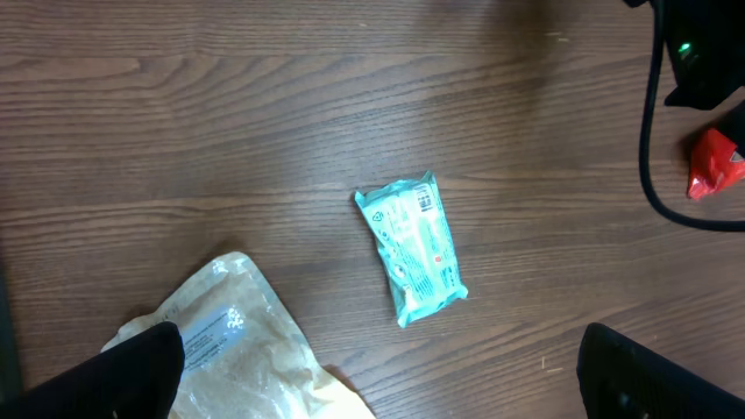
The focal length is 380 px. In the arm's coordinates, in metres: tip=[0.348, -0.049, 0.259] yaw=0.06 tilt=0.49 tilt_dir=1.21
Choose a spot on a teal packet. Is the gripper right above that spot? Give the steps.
Teal packet: at (402, 207)
Where the gripper would land: (313, 243)
Error right in the picture: about 0.078 m
Error up in the picture: about 0.033 m
Picture right, in the arm's axes = (cos(yaw), sin(yaw)) = (cos(0.06), sin(0.06)) = (0.998, 0.060)
Picture up, in the arm's axes = (-sin(yaw), cos(yaw)) = (-0.060, 0.998)
Move = error right * picture right + error up * picture up = 0.078 * (0.998, 0.060) + 0.033 * (-0.060, 0.998) = (0.076, 0.038) m
Target = tip + move = (0.348, -0.049) + (0.076, 0.038) = (0.424, -0.011) m
Length of the move = sqrt(0.076^2 + 0.038^2) = 0.085 m
Lined up (within 0.02 m)? 0.085 >= 0.02, so no
